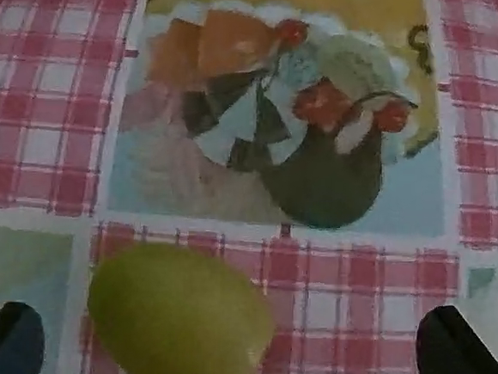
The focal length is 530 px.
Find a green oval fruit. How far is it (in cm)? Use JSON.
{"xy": [180, 321], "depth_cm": 12.2}
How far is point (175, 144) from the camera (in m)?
0.175
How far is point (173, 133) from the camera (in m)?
0.176
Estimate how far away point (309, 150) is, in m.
0.177
